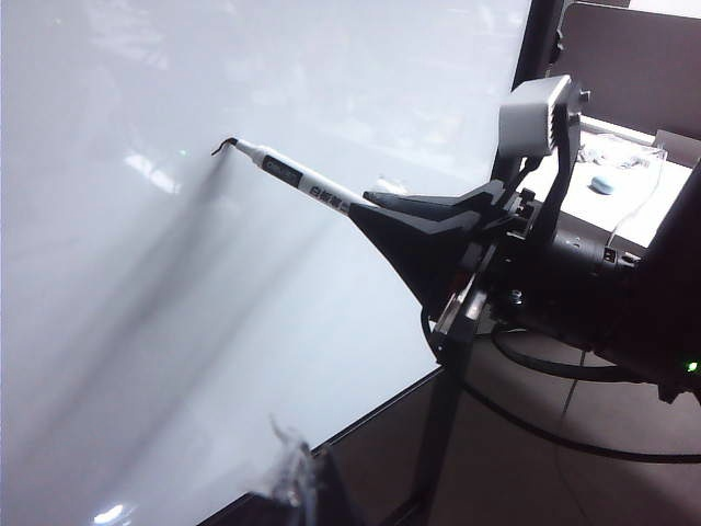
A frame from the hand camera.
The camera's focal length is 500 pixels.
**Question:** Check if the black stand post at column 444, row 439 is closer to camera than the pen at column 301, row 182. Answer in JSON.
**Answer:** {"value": false}

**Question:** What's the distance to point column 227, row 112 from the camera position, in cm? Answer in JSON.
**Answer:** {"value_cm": 31.8}

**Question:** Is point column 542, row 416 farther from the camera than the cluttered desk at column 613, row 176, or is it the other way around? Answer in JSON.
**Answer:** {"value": "point column 542, row 416"}

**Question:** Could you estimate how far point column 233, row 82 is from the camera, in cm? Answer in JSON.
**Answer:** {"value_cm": 31.3}

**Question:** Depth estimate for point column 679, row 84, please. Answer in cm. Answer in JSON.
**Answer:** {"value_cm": 139.0}

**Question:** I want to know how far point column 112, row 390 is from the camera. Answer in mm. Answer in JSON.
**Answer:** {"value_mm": 349}

